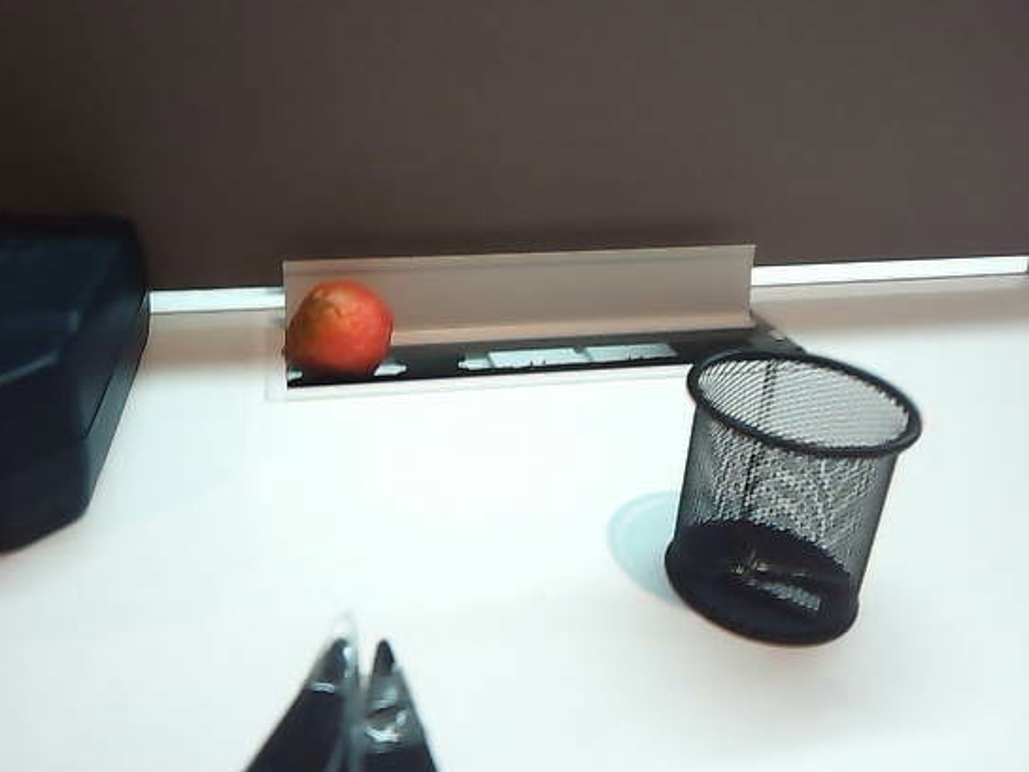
The estimate for the length of the black basket at (754, 510) is 0.126 m.
The black basket at (754, 510) is at a depth of 0.345 m.
